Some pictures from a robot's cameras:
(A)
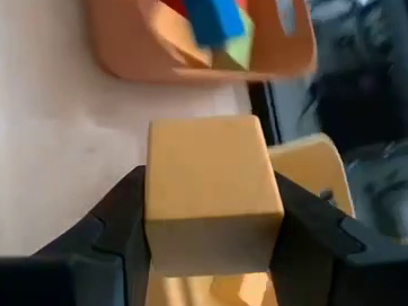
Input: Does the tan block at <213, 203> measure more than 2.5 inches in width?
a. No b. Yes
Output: a
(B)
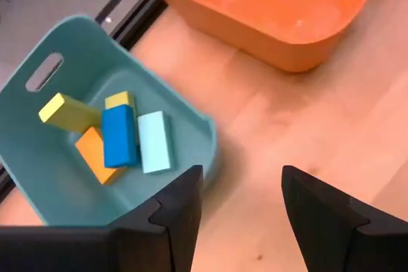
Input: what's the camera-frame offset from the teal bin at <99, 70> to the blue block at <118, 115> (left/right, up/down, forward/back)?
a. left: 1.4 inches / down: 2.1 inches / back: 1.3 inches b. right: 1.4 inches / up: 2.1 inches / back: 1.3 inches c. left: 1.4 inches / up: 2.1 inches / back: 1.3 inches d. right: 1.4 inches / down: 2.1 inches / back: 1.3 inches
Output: d
